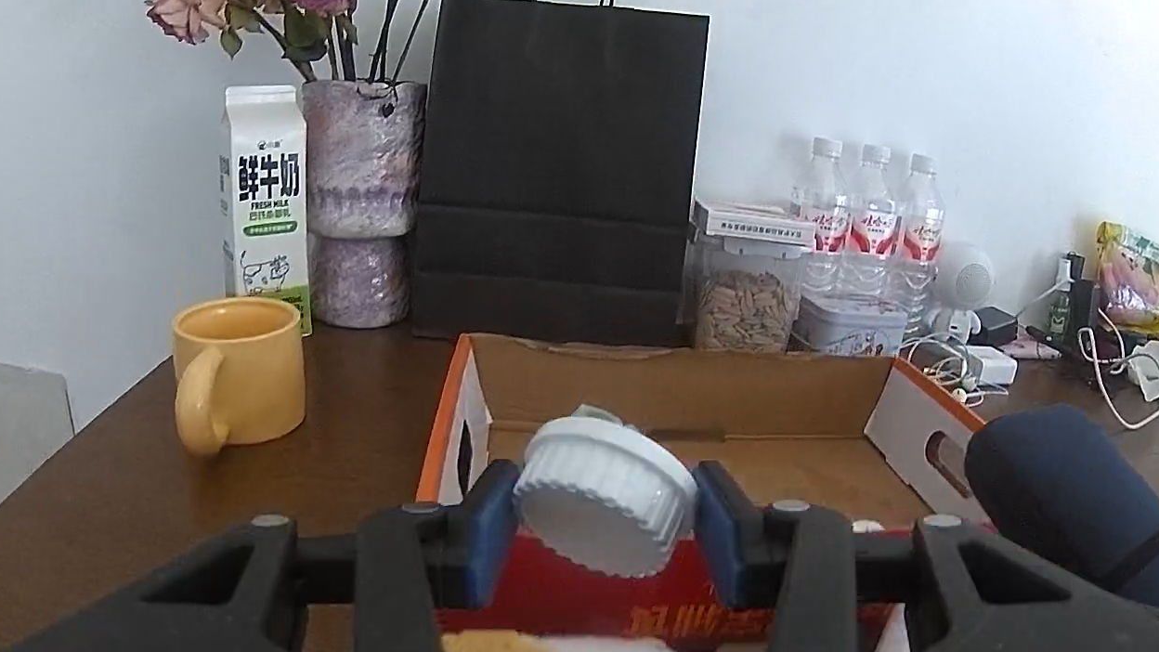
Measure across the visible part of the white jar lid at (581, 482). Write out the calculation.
True span ~ 3.2 cm
Edge pixels: (526, 449), (677, 539)
Apparent span = sqrt((677 - 526)**2 + (539 - 449)**2) = 176 px
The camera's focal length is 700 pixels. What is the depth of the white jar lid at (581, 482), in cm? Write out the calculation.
Distance = focal length * true span / apparent span = 700 * 3.2 / 176 = 12.7 cm
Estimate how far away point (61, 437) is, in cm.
78.1
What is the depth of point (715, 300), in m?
0.67
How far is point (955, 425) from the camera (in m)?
0.42
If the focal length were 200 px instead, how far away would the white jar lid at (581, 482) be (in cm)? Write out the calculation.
Distance = focal length * true span / apparent span = 200 * 3.2 / 176 = 3.6 cm
